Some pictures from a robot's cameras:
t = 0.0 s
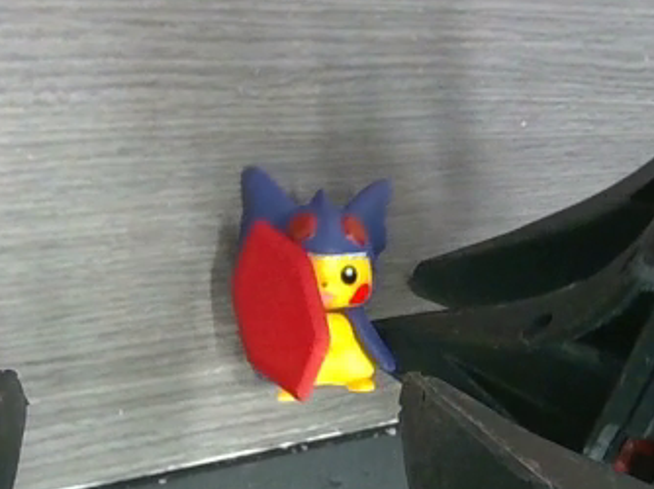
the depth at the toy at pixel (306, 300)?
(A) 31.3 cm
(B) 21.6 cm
(B)
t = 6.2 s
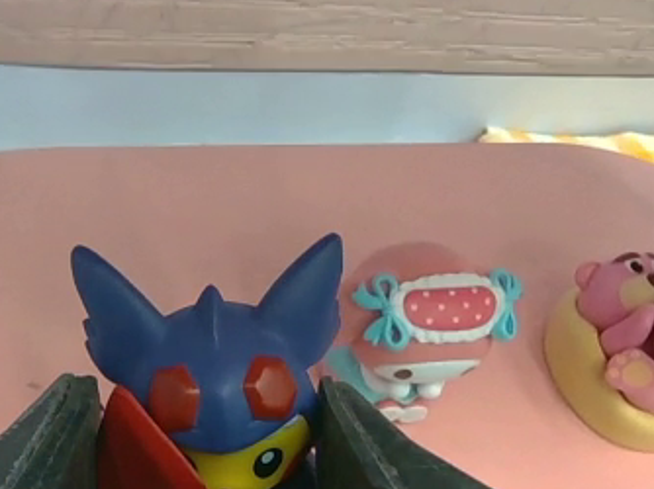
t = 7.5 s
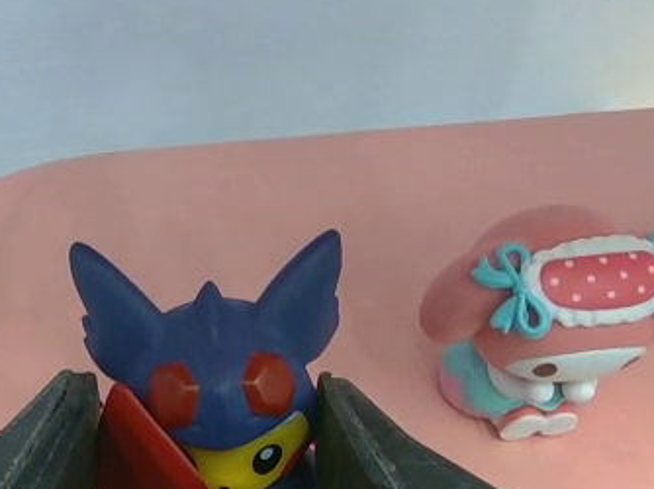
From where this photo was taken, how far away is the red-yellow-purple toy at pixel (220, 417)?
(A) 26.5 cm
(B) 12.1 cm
(B)
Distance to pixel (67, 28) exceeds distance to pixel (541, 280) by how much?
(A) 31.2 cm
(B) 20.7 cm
(A)
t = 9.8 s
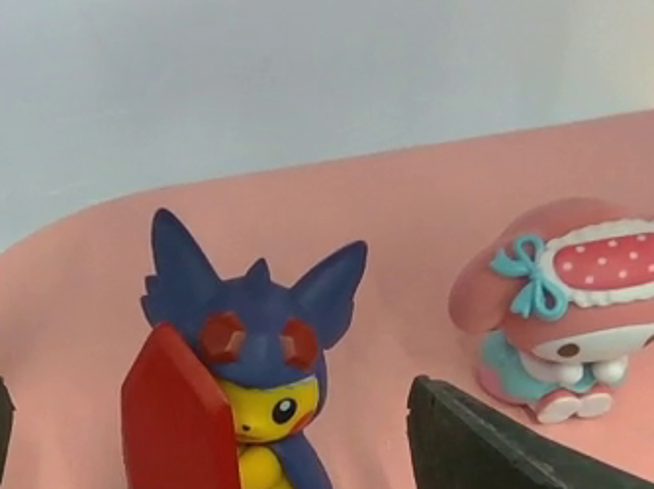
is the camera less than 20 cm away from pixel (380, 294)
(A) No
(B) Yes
(A)
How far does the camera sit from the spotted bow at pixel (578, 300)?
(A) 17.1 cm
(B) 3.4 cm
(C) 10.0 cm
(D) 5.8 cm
(A)
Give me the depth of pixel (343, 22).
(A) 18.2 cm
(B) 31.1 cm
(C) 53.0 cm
(C)
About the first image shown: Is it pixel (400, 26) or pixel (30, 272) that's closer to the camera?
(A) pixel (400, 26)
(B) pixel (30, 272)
(B)
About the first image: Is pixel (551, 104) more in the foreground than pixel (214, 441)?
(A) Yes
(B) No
(B)
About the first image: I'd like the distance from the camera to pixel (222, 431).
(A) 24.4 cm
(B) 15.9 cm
(A)
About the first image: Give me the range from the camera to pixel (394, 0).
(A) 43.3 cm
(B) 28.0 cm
(B)
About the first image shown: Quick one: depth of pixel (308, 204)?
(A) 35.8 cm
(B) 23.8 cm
(B)
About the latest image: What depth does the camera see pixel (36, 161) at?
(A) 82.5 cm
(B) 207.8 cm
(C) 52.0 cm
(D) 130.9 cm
(C)
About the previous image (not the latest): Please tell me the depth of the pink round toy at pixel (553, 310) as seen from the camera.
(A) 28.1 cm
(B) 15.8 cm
(B)
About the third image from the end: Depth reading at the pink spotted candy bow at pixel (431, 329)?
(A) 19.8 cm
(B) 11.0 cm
(A)
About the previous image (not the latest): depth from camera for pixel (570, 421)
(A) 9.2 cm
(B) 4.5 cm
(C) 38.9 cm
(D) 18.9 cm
(D)
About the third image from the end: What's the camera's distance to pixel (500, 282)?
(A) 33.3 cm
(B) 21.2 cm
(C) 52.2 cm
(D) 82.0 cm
(B)
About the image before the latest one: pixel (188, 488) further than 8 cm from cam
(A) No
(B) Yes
(B)
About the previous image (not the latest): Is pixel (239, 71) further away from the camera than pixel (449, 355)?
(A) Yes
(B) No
(A)
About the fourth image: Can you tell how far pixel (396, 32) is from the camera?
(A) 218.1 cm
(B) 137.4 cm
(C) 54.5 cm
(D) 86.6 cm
(C)
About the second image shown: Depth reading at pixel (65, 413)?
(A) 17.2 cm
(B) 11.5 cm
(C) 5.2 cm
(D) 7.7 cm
(B)
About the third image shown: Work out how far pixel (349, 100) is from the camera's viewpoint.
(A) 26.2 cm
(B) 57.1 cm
(B)
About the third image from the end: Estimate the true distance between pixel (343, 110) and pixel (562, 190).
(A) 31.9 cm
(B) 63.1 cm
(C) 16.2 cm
(A)
